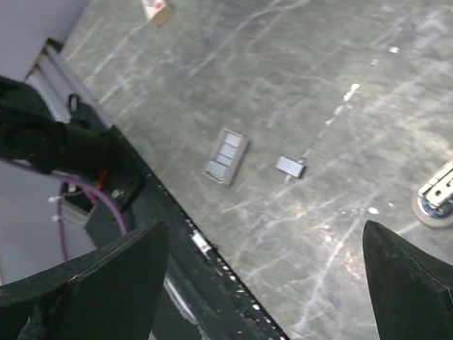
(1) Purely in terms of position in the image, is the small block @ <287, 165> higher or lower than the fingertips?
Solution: In the image, the small block @ <287, 165> appears higher than the fingertips.
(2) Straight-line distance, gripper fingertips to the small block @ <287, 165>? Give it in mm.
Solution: The gap is 215 mm.
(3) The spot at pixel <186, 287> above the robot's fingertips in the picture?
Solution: No.
